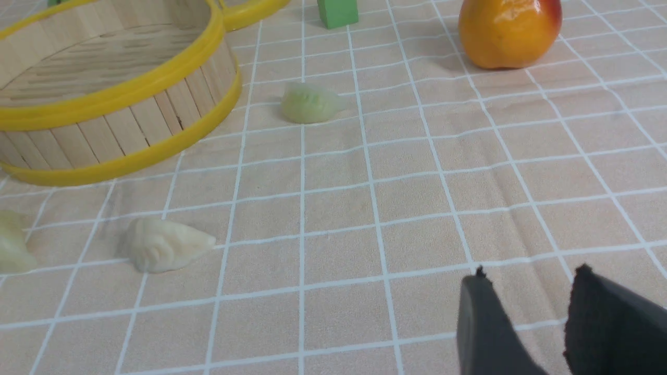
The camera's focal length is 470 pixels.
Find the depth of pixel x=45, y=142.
Roughly 0.339 meters
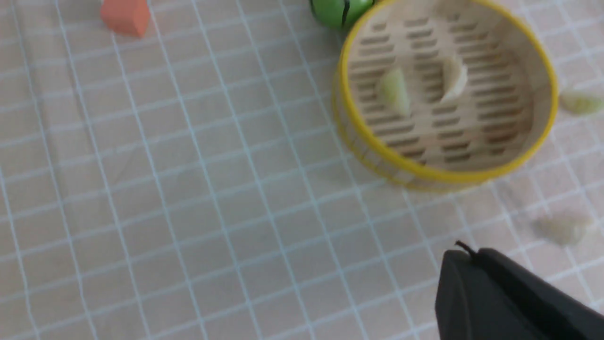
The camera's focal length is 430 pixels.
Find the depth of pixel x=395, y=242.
Roughly 0.449 meters
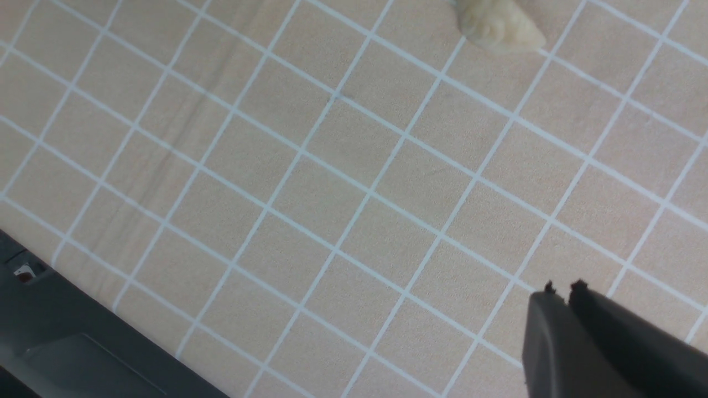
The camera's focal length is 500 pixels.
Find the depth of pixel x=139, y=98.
Roughly 0.313 meters
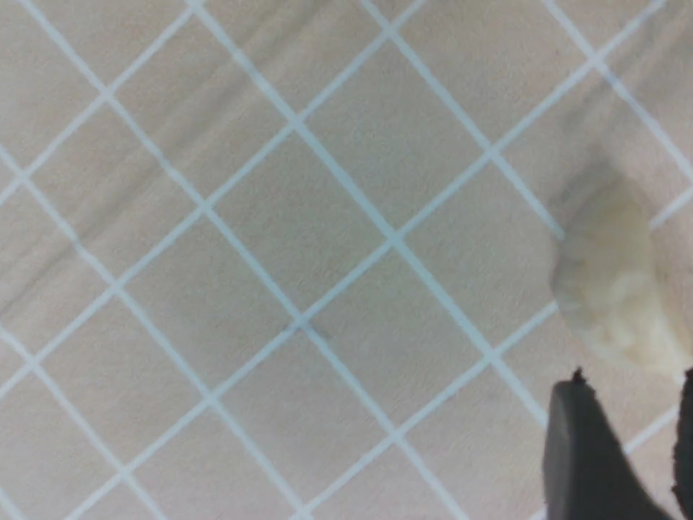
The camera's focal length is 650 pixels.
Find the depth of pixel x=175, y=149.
Roughly 0.220 meters
